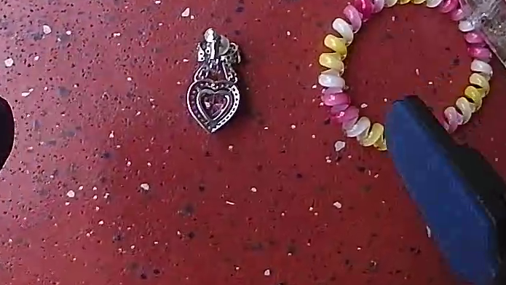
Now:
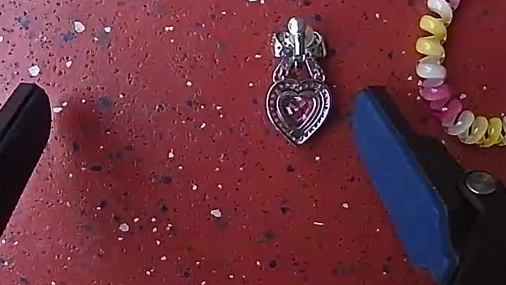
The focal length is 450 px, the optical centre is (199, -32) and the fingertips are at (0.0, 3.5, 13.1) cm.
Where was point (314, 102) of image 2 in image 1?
[227, 99]
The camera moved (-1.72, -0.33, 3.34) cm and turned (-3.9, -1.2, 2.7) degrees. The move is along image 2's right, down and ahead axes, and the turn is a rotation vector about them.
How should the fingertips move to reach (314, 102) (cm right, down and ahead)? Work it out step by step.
Match in image 1: (227, 99)
Lens distortion: small
With the camera's turn undone = (227, 99) rotated by (3.9, 1.2, -2.7) degrees = (241, 65)
Parallax in x = 241 - 314 = -73 px
Pixels from centre = 241 - 199 = 42 px
Depth = (focal length × move right - pixels from centre × move ahead) / parallax = (450 × (-1.72) - 42 × 3.34) / (-73) = (-774 - 140.28) / (-73) = -914.28 / (-73) = 12.5 cm
Right of the camera ≈ 3.4 cm
Down from the camera ≈ 3.9 cm
Offset = (right, down, depth) - fingertips = (3.4, 3.9, 12.5) - (0.0, 3.5, 13.1) = (3.4, 0.4, -0.6) cm
Between the fingers? maybe
